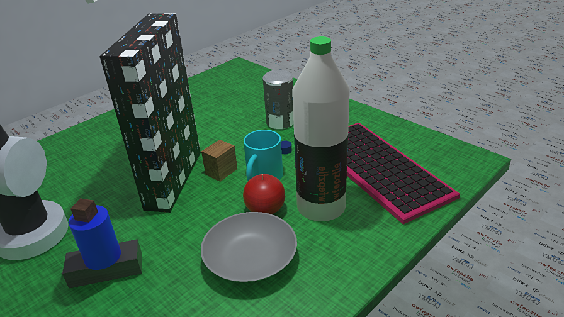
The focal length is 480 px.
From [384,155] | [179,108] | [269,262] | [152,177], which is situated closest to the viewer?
[269,262]

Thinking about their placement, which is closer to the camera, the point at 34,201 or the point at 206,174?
the point at 34,201

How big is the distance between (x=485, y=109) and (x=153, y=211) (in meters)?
2.33

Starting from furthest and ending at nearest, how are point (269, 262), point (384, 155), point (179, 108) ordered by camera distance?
point (384, 155)
point (179, 108)
point (269, 262)

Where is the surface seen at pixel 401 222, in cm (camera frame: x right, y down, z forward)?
(20.4, 10.9, 81.3)

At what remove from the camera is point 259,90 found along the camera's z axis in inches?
49.40

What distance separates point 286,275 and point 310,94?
27.8 cm

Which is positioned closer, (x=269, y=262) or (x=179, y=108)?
(x=269, y=262)

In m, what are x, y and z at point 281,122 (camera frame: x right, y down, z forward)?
(-0.001, -0.081, 1.072)

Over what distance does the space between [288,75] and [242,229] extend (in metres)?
0.39

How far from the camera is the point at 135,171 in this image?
0.82 metres

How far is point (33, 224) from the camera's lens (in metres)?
0.79

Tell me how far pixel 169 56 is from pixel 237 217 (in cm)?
30.4

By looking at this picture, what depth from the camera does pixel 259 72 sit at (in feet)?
4.44

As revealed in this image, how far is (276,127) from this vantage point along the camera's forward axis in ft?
3.55

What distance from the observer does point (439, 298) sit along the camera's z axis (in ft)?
5.46

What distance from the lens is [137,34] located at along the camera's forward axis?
2.526ft

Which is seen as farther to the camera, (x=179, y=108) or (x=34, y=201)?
(x=179, y=108)

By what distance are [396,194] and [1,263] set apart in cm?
67.9

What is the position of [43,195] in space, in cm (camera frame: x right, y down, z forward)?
(-46.5, 7.3, 92.9)

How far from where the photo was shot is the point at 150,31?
782 millimetres

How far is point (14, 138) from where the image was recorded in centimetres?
72.6

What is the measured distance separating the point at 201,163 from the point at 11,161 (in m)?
0.37
